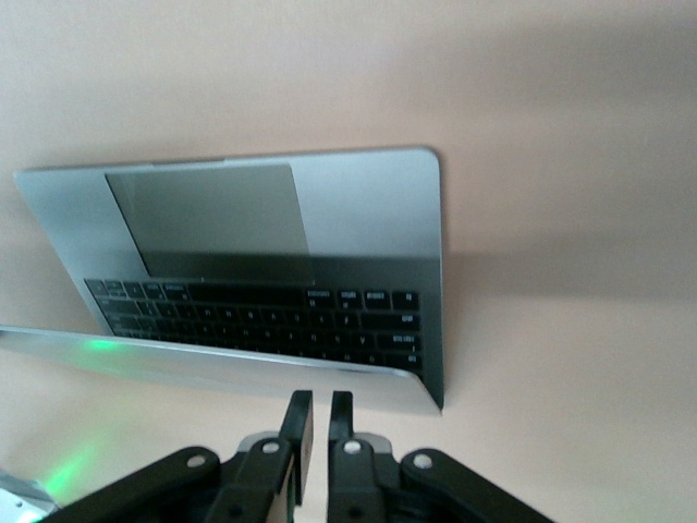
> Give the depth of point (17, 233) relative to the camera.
34cm.
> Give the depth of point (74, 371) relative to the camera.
43cm.
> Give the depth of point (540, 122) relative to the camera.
21cm.
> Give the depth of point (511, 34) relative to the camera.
19cm.
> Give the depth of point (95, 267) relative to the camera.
33cm.
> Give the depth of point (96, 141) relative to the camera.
28cm.
